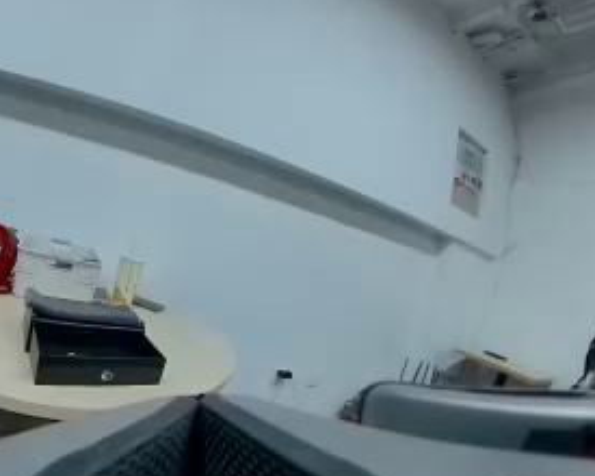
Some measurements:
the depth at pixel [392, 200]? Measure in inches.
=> Around 75.1in.
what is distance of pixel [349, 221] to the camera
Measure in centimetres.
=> Around 193.2cm.
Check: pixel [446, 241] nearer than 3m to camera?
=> Yes.
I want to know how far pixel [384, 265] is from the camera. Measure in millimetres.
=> Around 2117mm.
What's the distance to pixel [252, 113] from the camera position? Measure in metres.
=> Around 1.395m.
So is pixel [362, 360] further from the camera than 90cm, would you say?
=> Yes.
